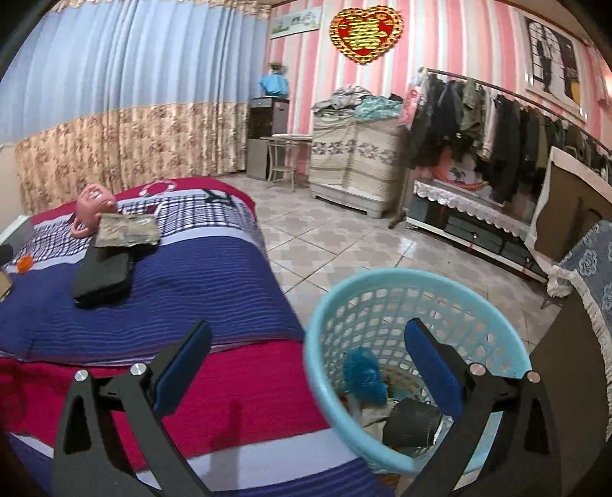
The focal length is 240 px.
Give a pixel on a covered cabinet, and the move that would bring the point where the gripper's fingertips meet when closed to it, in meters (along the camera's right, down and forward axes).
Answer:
[356, 157], offset (0.398, -0.796, 1.645)

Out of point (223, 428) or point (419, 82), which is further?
point (419, 82)

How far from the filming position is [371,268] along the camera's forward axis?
1233 mm

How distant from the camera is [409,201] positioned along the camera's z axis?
1898 millimetres

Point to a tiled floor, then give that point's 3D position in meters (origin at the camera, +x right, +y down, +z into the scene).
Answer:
(329, 245), at (0.135, -0.035, 1.409)

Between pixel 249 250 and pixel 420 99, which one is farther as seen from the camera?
pixel 420 99

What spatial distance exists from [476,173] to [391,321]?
1.977 m

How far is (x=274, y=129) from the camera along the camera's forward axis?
8.055 feet

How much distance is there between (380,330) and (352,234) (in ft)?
4.253

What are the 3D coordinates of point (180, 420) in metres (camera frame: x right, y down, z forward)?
(-0.080, 0.107, 0.103)

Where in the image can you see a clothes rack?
[497,126]

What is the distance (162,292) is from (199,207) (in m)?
0.202

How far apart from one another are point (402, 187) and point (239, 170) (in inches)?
80.88

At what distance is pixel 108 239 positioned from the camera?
0.219 meters

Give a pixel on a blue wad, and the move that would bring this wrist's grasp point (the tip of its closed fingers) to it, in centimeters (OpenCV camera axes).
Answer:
(363, 377), offset (7.9, 14.1, 16.2)

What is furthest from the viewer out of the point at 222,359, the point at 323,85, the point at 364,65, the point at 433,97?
the point at 323,85

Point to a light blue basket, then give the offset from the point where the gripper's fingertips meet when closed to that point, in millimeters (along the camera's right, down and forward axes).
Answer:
(386, 283), offset (99, 4, 153)

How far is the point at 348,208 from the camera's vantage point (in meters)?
2.050

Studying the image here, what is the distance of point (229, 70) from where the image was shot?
2075 millimetres

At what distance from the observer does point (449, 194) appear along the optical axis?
150.7 cm

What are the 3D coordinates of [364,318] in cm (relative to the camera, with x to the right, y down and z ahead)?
(7.5, 8.8, 29.4)

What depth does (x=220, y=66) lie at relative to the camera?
1.962 meters

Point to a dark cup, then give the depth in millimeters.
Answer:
(411, 424), 219 millimeters
